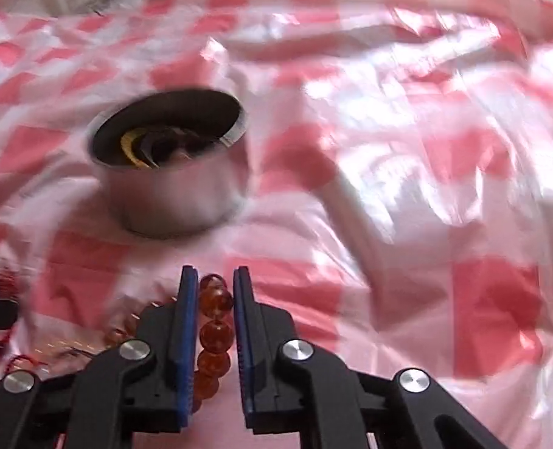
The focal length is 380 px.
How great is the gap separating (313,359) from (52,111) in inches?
12.54

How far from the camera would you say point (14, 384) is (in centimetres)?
5.9

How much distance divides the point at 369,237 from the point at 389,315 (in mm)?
41

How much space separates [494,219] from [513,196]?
24mm

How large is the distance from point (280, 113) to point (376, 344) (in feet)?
0.593

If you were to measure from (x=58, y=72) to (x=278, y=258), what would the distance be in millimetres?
357

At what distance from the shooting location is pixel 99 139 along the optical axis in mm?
216

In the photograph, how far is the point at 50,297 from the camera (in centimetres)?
18.0

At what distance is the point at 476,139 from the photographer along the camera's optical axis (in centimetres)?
22.0

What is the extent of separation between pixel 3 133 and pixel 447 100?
393 millimetres

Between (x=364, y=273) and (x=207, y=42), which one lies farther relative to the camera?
(x=207, y=42)

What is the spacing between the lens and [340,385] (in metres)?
0.073

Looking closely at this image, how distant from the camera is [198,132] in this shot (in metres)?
0.250

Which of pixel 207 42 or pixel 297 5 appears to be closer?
pixel 207 42

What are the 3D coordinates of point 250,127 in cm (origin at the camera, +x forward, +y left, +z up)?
(27.1, 1.8, 7.2)

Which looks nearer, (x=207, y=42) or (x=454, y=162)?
(x=454, y=162)

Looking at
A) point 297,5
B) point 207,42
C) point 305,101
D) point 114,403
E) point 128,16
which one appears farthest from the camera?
point 128,16

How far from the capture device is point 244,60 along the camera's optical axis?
0.323 meters

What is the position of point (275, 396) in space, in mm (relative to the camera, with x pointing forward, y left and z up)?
(73, -1, -36)

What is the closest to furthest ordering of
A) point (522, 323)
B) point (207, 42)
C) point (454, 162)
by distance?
point (522, 323) → point (454, 162) → point (207, 42)

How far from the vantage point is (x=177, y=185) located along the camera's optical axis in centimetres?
18.9

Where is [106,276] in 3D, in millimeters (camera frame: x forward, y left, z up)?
(183, 89, -29)

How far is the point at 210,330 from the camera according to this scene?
122 mm
